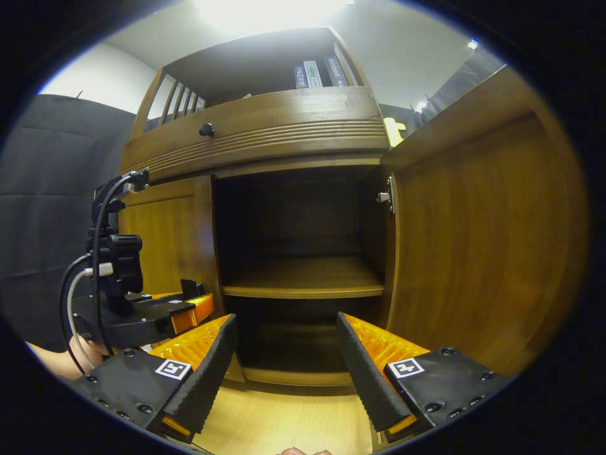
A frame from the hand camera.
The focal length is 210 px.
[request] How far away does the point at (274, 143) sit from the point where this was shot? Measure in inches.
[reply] Roughly 11.2 in
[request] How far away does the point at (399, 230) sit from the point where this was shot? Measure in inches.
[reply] Roughly 9.9 in
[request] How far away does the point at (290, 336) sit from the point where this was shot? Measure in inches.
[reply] Roughly 22.4 in
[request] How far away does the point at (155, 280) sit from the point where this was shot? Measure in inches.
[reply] Roughly 12.8 in
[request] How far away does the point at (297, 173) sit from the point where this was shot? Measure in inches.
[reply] Roughly 14.0 in
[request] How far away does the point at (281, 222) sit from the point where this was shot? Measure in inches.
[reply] Roughly 26.1 in
